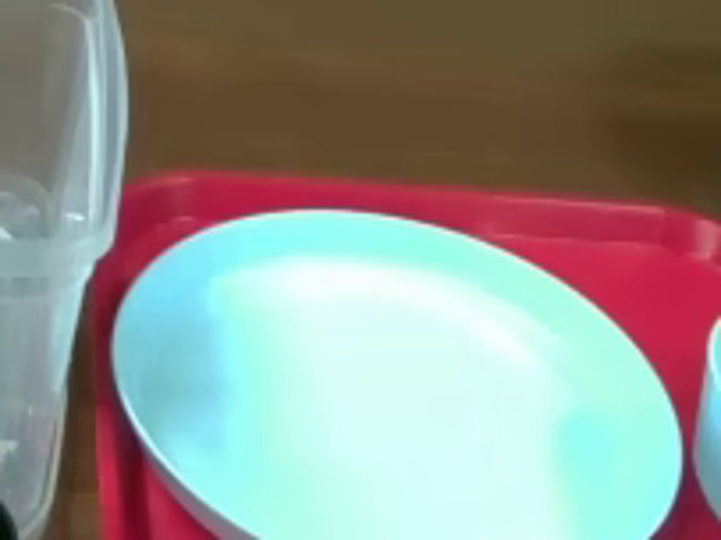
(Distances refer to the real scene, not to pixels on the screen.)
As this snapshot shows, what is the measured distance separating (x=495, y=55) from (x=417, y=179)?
16.1 centimetres

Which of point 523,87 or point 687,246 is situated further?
point 523,87

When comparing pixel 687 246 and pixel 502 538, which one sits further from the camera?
pixel 687 246

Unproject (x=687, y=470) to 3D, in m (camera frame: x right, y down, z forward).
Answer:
(0.111, 0.068, 0.398)

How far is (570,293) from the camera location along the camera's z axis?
0.433 m

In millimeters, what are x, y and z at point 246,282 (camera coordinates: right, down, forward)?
(-42, 4, 424)

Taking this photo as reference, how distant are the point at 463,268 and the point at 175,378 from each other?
12.9 cm

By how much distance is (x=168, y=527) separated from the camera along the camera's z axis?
12.97 inches

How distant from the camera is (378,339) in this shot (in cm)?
41.9

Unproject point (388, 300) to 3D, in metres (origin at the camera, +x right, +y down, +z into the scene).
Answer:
(0.011, 0.011, 0.441)

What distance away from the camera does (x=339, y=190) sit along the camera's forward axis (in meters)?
0.484

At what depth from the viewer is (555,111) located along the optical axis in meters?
0.633

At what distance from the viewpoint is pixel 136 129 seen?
1.704 ft

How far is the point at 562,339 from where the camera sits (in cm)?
42.6

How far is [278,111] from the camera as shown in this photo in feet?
1.847

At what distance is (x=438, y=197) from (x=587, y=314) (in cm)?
9.9

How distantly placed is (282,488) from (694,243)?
260 millimetres

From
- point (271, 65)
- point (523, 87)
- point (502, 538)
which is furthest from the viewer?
point (523, 87)

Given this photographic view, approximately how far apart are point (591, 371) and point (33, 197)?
0.710 feet

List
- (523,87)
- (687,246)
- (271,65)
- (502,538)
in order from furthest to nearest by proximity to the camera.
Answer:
(523,87)
(271,65)
(687,246)
(502,538)

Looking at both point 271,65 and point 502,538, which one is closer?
point 502,538

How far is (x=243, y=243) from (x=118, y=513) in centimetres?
13.6

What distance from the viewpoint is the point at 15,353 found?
27.8 centimetres
